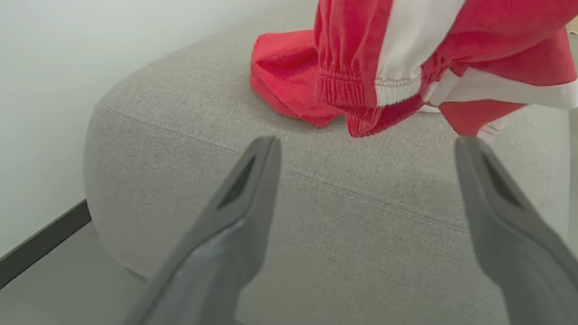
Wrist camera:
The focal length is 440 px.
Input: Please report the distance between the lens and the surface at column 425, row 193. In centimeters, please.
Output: 37.5 centimeters
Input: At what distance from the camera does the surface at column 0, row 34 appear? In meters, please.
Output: 0.602 meters
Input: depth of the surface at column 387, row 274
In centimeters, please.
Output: 38.7 centimeters
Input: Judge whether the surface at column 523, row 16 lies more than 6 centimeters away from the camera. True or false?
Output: True
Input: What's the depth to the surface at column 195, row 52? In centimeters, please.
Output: 57.7 centimeters
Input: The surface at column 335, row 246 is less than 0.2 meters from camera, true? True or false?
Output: False
